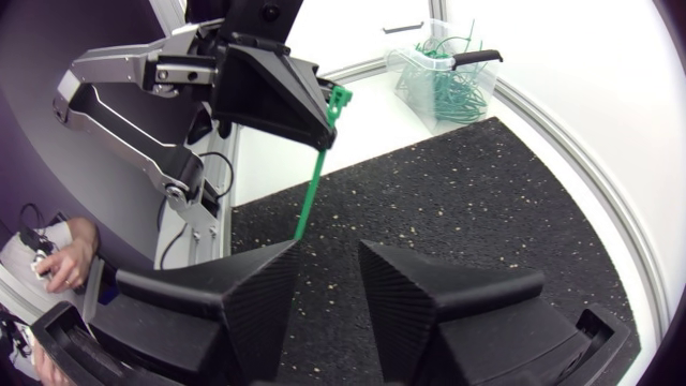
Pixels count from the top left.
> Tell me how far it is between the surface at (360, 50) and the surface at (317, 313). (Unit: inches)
27.3
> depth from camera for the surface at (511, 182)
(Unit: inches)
12.9
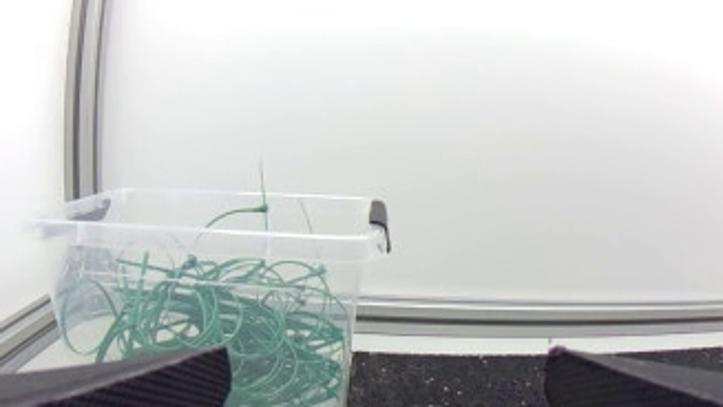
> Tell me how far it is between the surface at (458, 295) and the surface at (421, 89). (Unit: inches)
10.5
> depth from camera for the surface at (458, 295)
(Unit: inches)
25.0
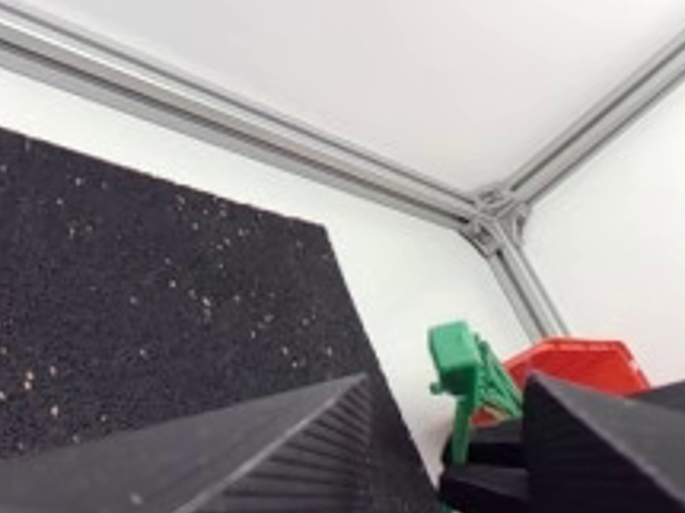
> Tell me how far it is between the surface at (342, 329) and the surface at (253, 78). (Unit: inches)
10.1
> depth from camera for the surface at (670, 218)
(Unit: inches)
33.1
